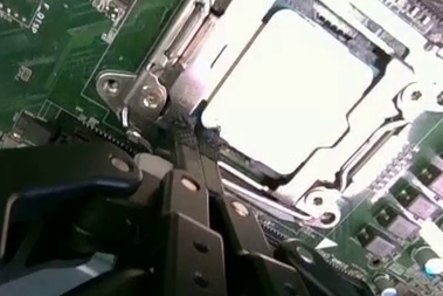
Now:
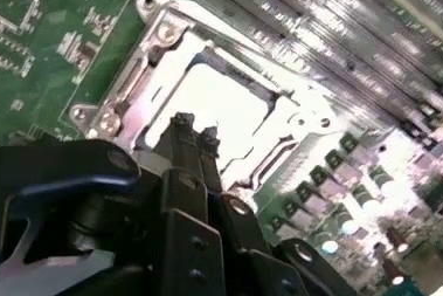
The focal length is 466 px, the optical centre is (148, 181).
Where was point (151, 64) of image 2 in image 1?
[215, 12]
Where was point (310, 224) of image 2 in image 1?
[408, 235]
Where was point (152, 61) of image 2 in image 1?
[216, 7]
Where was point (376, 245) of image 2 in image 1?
out of view
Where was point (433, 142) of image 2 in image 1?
out of view
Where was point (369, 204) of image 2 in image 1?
out of view
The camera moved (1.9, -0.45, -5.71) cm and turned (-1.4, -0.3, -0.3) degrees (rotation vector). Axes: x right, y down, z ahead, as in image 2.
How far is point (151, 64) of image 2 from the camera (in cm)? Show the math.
In image 1: (215, 12)
Lens distortion: small
Without the rotation = (215, 12) rotated by (1.4, 0.3, 0.3) degrees = (219, -1)
Parallax in x = 219 − 151 = 68 px
Pixels from centre = 219 − 148 = 71 px
Depth = (focal length × move right − pixels from centre × move ahead) ÷ parallax = (466 × 1.9 − 71 × (-5.71)) ÷ 68 = (885.4 − (-405.41)) ÷ 68 = 1290.81 ÷ 68 = 19.0 cm
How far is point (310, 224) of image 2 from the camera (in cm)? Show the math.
In image 1: (408, 235)
Lens distortion: small
Without the rotation = (408, 235) rotated by (1.4, 0.3, 0.3) degrees = (410, 225)
Parallax in x = 410 − 310 = 100 px
Pixels from centre = 410 − 148 = 262 px
Depth = (focal length × move right − pixels from centre × move ahead) ÷ parallax = (466 × 1.9 − 262 × (-5.71)) ÷ 100 = (885.4 − (-1496.02)) ÷ 100 = 2381.42 ÷ 100 = 23.8 cm
